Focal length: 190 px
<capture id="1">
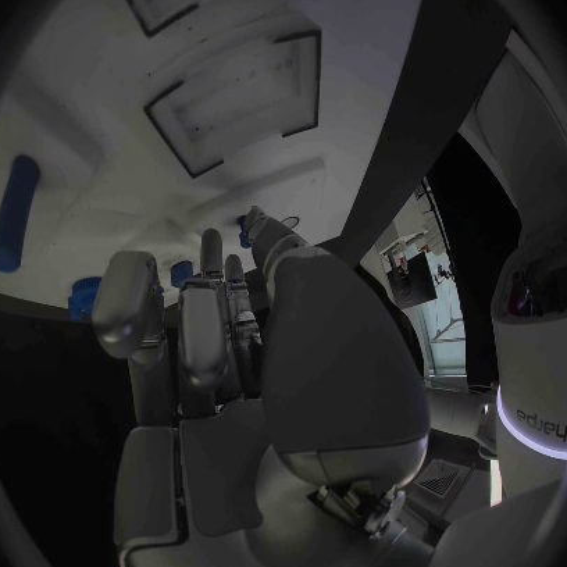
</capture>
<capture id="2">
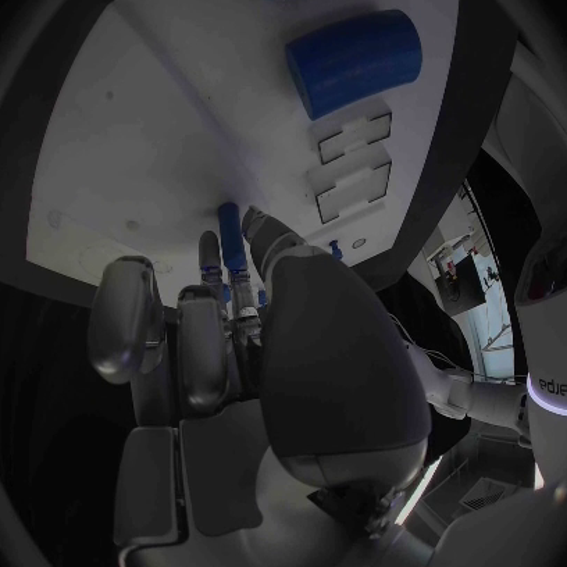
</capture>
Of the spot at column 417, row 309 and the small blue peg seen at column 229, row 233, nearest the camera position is the small blue peg seen at column 229, row 233.
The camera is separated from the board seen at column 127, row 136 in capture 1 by 6 centimeters.
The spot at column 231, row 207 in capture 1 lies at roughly 14 centimeters from the camera.
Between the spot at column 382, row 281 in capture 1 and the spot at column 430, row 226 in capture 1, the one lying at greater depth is the spot at column 430, row 226 in capture 1.
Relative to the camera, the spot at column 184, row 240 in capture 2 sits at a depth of 15 centimeters.
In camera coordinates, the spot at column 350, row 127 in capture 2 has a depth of 10 centimeters.
